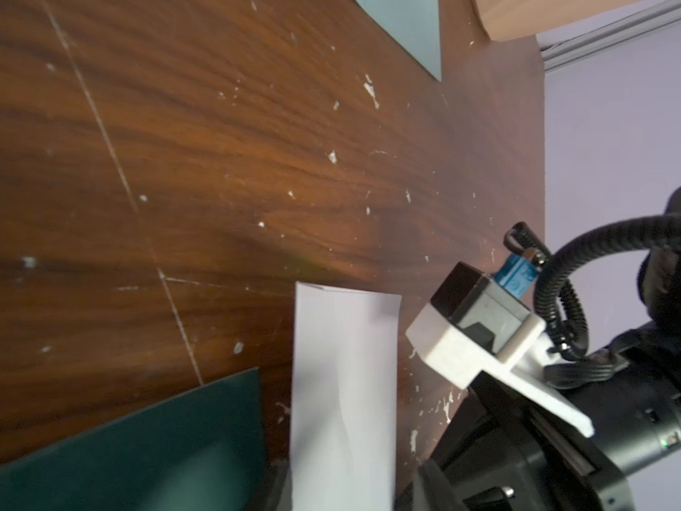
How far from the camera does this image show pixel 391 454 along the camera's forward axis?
179 mm

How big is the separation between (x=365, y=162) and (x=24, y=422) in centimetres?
15.8

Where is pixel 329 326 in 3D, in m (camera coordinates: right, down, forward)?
(-0.005, 0.032, 0.146)

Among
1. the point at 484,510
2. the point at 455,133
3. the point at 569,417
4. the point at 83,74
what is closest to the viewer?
the point at 83,74

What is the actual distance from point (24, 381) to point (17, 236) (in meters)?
0.031

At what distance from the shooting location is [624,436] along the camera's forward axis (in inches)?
5.50

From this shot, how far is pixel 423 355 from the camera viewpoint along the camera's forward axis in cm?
13.3

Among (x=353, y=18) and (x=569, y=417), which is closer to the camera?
(x=569, y=417)

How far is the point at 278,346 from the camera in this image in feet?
0.408

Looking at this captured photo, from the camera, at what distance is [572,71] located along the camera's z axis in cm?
62.7

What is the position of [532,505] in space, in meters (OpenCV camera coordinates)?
(0.095, 0.115, 0.142)

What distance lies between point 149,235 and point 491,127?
1.190ft

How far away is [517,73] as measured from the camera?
0.460 meters

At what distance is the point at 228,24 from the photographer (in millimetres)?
118

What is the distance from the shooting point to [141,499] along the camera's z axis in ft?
0.279

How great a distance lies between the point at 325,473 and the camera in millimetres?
138

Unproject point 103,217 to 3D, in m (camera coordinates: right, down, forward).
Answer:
(-0.062, -0.009, 0.086)

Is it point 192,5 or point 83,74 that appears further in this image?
point 192,5

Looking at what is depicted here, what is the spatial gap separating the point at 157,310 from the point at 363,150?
0.124 m

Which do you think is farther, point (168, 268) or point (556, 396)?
point (556, 396)

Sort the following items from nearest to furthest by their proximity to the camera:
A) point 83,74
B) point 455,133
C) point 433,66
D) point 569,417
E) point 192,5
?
point 83,74 < point 192,5 < point 569,417 < point 433,66 < point 455,133

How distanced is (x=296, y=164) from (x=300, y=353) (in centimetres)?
7.5

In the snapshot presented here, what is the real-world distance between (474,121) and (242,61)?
25.9 centimetres
